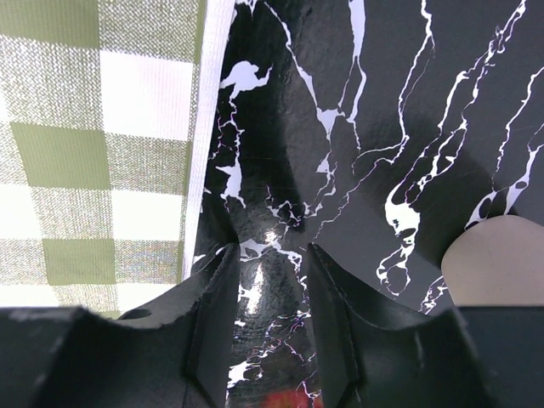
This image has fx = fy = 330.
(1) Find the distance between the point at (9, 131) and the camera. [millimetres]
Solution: approximately 98 mm
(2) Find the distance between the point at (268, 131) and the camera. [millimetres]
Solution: approximately 119 mm
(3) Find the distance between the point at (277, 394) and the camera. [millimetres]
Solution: approximately 263 mm
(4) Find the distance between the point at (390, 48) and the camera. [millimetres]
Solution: approximately 110 mm
